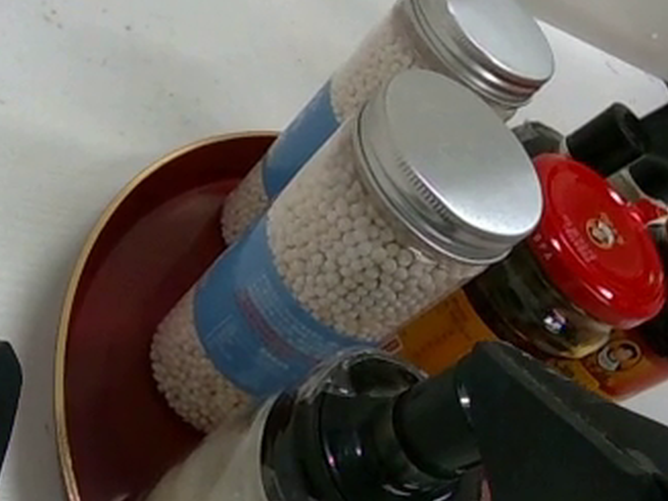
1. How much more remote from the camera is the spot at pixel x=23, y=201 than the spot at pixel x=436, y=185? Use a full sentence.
The depth of the spot at pixel x=23, y=201 minus the depth of the spot at pixel x=436, y=185 comes out to 106 mm.
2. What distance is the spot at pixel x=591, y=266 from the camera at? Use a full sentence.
Looking through the camera, the spot at pixel x=591, y=266 is about 258 mm away.
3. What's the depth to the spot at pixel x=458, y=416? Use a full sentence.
In this image, the depth of the spot at pixel x=458, y=416 is roughly 179 mm.
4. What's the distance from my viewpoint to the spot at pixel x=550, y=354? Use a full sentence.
From the viewpoint of this photo, the spot at pixel x=550, y=354 is 281 mm away.
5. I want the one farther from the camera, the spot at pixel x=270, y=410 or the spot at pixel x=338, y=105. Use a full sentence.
In terms of distance to the camera, between the spot at pixel x=270, y=410 and the spot at pixel x=338, y=105 the larger belongs to the spot at pixel x=338, y=105.
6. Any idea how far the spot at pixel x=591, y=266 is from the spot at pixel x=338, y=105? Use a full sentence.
The actual distance between the spot at pixel x=591, y=266 and the spot at pixel x=338, y=105 is close to 109 mm.
